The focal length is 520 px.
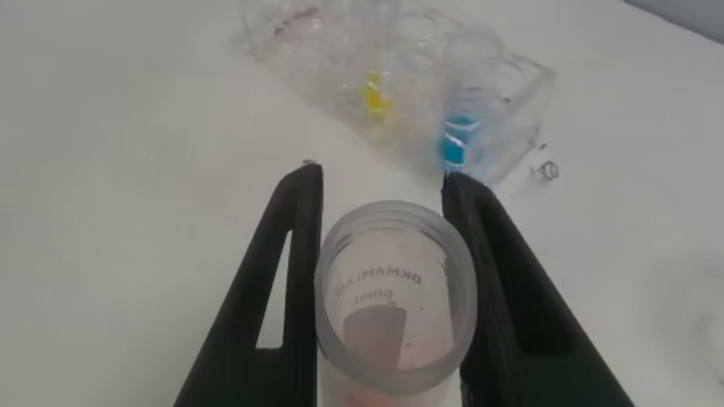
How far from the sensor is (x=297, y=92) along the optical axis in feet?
1.471

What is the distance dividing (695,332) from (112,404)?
1.179 ft

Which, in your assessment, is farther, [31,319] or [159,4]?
[159,4]

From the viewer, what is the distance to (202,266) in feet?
1.200

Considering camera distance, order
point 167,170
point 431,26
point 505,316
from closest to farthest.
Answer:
1. point 505,316
2. point 167,170
3. point 431,26

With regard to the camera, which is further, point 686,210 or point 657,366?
point 686,210

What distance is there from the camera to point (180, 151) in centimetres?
42.6

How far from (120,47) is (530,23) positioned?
39.0cm

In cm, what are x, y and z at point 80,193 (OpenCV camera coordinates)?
(-22.9, -0.8, 41.2)

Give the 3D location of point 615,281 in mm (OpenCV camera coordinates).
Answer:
(160, 49, 334)

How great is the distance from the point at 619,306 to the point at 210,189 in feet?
0.973

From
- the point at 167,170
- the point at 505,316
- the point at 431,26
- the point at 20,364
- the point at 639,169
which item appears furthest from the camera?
the point at 431,26

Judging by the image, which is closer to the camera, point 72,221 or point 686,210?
point 686,210

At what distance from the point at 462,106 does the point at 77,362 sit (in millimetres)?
299

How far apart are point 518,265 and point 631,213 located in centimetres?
30.7

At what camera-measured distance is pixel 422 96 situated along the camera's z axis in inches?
14.52

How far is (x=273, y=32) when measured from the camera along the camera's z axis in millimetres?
494

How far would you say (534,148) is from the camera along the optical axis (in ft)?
1.288

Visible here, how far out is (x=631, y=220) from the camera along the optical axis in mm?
355

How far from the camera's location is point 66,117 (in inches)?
18.11

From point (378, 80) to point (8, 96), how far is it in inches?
14.50

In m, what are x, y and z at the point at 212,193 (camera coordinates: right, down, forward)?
(-0.117, -0.008, 0.400)

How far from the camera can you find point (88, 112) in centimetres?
46.0
